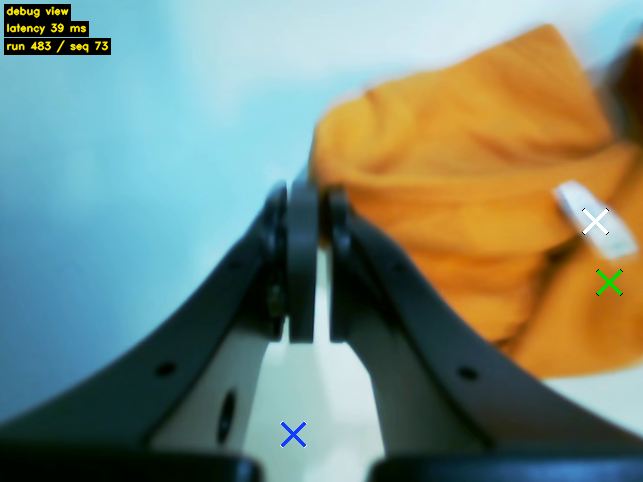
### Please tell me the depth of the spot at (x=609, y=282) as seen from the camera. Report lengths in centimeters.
The spot at (x=609, y=282) sits about 15.9 cm away.

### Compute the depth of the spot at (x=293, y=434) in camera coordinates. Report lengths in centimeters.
It's roughly 17.3 cm from the lens.

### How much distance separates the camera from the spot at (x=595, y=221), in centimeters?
15.5 cm, roughly.

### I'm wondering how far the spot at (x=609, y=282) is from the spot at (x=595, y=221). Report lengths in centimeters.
About 2.8 cm, straight-line.

